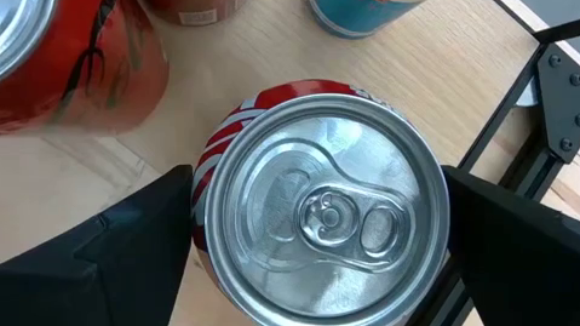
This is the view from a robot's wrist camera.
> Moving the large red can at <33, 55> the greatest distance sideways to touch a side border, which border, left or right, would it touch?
right
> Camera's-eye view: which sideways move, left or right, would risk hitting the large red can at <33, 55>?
left
